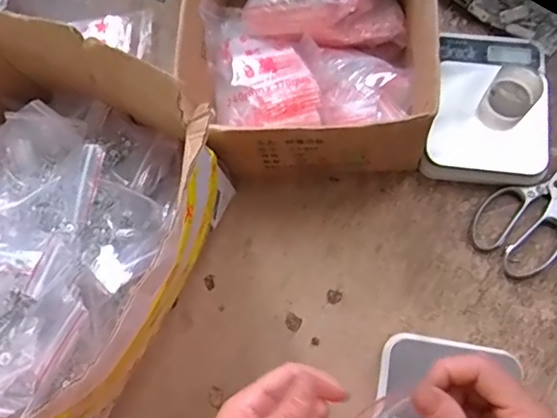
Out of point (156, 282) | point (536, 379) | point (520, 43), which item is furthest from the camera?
point (520, 43)

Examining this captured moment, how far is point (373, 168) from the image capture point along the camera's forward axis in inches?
22.84

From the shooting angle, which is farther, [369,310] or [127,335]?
[369,310]

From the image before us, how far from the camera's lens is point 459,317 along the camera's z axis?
21.52 inches

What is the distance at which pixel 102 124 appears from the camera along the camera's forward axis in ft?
1.79

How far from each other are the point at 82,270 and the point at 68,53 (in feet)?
0.63

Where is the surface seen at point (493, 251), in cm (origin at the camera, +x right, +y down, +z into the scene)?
(24.8, 4.9, 56.2)

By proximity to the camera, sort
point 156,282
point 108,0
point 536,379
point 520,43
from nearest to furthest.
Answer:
1. point 156,282
2. point 536,379
3. point 520,43
4. point 108,0

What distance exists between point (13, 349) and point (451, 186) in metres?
0.48

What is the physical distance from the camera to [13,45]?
464 mm

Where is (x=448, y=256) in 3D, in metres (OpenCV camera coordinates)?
(0.198, 0.055, 0.569)

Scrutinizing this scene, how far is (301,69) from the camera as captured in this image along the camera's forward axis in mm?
586

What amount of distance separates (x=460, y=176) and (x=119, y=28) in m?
0.48

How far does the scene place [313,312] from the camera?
22.26 inches

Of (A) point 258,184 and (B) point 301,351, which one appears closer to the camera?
(B) point 301,351

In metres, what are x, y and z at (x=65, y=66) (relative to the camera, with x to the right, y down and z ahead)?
(-0.195, -0.130, 0.471)

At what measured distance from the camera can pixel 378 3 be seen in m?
0.64

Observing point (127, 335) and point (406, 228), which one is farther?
point (406, 228)

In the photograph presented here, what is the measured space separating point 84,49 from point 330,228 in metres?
0.32

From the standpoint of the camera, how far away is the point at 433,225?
0.58 metres

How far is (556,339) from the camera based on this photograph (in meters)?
0.53

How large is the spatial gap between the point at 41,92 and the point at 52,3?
0.26m

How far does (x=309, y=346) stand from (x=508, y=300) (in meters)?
0.23
